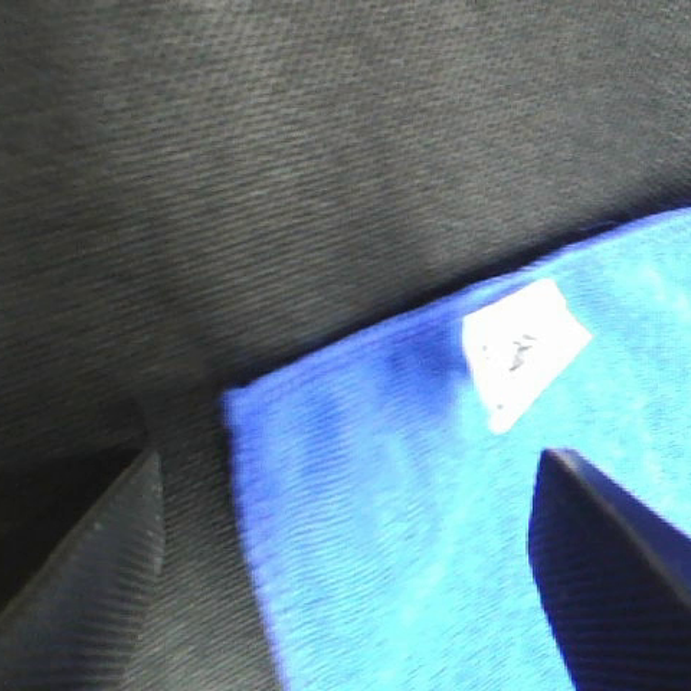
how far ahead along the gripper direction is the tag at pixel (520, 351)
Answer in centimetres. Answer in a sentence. The forward offset of the tag at pixel (520, 351) from the gripper's fingertips along the gripper's pointing direction is 3.6 cm.
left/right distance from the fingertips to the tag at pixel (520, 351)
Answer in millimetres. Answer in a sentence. The left-right offset of the tag at pixel (520, 351) with respect to the end effector is 37 mm right.
